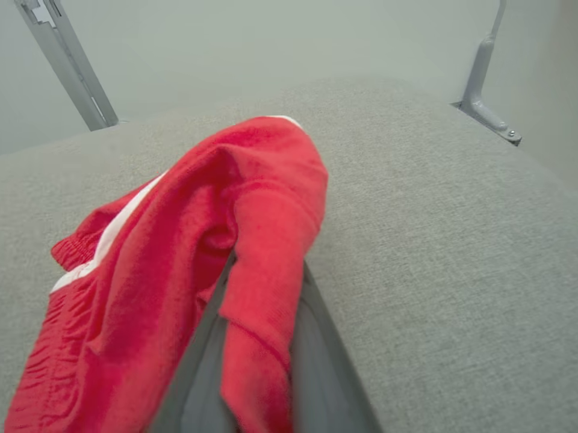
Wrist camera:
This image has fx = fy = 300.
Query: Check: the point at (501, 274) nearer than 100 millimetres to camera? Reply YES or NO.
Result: NO.
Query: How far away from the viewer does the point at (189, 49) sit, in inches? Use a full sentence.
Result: Relative to the camera, the point at (189, 49) sits at a depth of 24 inches.
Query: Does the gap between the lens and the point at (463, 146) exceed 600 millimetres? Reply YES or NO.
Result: NO.
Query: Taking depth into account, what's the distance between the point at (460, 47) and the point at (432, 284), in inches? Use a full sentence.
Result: The real-world distance between the point at (460, 47) and the point at (432, 284) is approximately 32 inches.
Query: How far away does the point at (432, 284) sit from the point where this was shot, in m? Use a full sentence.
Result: The point at (432, 284) is at a depth of 0.18 metres.
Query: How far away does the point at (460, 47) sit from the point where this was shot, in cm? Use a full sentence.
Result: The point at (460, 47) lies at roughly 76 centimetres from the camera.
